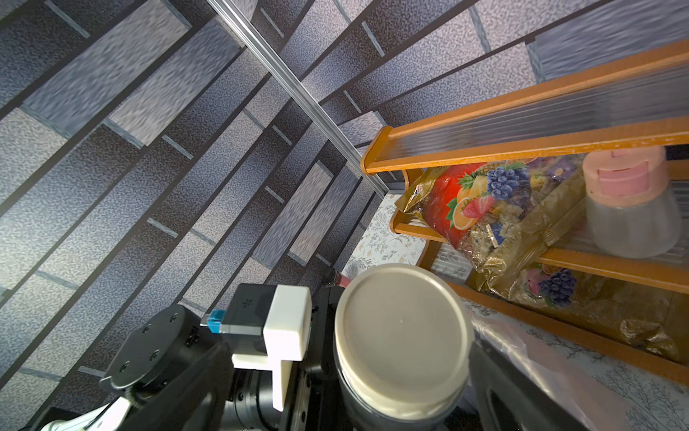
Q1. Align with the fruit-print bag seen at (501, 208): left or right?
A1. right

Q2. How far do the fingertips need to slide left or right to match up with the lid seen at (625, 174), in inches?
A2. right by 9.1

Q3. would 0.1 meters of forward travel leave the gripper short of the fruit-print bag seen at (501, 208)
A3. Yes

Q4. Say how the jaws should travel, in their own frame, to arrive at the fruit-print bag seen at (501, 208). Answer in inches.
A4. right by 8.1 / down by 1.9 / forward by 9.4

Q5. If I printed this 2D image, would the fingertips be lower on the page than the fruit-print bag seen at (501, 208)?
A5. Yes

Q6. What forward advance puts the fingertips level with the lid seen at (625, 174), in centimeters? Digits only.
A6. 13.4

